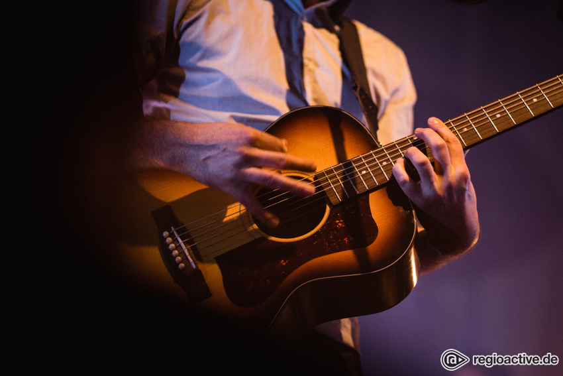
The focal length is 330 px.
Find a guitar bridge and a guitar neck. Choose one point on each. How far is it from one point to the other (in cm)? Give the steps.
Guitar bridge: at (180, 254), depth: about 46.7 cm
Guitar neck: at (460, 126), depth: about 53.1 cm
Gap across the image: about 47.1 cm
Depth gap = 53.1 - 46.7 = 6.4 cm
Total distance = sqrt(gap across the image^2 + depth gap^2) = sqrt(47.1^2 + 6.4^2) = 47.5 cm
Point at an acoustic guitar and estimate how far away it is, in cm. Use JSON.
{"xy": [310, 231], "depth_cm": 48.7}
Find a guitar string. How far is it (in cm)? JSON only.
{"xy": [410, 142], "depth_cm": 53.1}
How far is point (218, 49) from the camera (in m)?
0.649
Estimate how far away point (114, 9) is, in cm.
55.4
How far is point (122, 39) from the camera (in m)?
0.559
